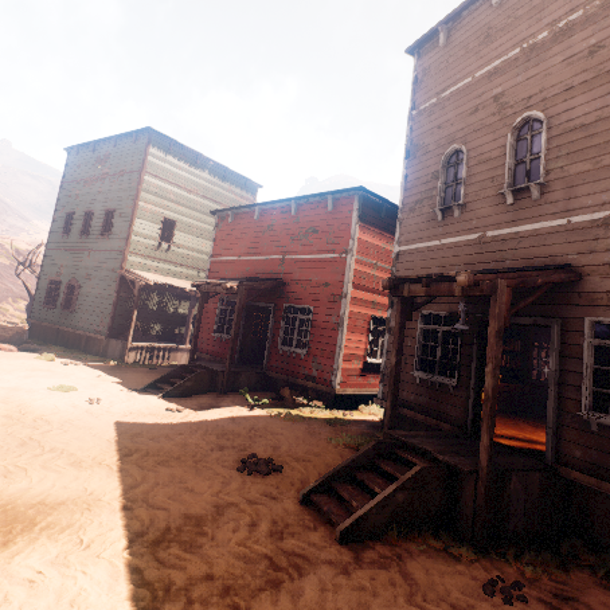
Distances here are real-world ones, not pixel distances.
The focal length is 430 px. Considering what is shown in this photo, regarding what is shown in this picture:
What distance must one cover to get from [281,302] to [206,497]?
9.01 meters

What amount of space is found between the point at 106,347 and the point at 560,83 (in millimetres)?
19358

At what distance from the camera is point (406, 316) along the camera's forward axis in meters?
8.27

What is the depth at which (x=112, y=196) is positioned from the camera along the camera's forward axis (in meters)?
21.5

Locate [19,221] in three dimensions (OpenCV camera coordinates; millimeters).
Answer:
(-47502, -14362, 71089)

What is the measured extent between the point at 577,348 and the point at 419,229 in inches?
194

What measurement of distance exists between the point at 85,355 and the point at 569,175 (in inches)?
763

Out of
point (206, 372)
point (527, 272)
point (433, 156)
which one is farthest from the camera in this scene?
point (206, 372)

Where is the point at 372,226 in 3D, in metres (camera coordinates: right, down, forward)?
(2.23, -2.63, 13.79)

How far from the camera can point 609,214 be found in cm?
664

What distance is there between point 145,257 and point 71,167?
28.9 ft

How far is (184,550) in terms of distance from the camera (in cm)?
520

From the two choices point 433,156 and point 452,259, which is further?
point 433,156

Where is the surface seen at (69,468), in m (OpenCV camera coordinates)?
(-3.62, 2.45, 6.99)

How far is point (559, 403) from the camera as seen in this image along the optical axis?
715 centimetres

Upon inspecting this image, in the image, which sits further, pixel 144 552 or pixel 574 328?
pixel 574 328

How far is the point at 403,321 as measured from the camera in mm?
8233

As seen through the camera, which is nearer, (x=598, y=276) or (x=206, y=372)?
(x=598, y=276)

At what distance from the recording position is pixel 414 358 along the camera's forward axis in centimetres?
1051

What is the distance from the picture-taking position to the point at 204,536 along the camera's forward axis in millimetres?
5526

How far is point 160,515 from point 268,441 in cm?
364

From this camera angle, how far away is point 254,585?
4.71 m

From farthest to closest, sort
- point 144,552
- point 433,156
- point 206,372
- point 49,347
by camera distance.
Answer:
point 49,347, point 206,372, point 433,156, point 144,552
